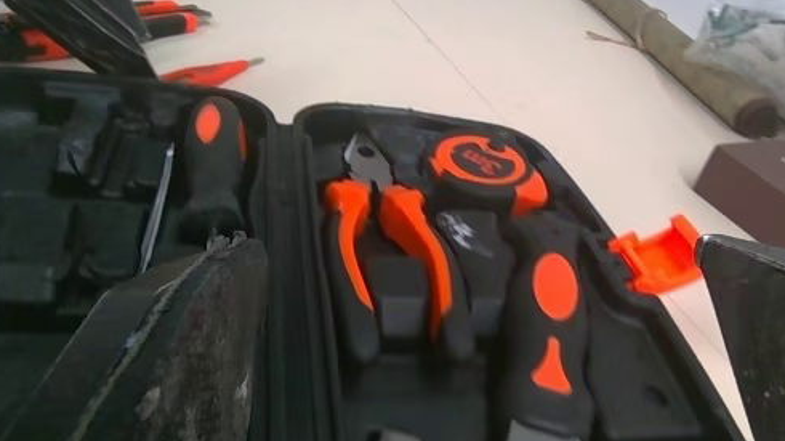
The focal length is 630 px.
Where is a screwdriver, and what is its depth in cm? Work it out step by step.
Position in the image: (213, 140)
Endpoints: (184, 169), (242, 170)
Size in the image = sqrt((242 - 184)^2 + (170 - 169)^2) = 58 px
True size: about 2.3 cm
Distance = focal length * true size / size in the image = 630 * 2.3 / 58 = 25.0 cm
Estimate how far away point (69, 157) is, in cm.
26.2
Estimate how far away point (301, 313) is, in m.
0.22
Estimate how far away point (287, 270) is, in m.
0.23
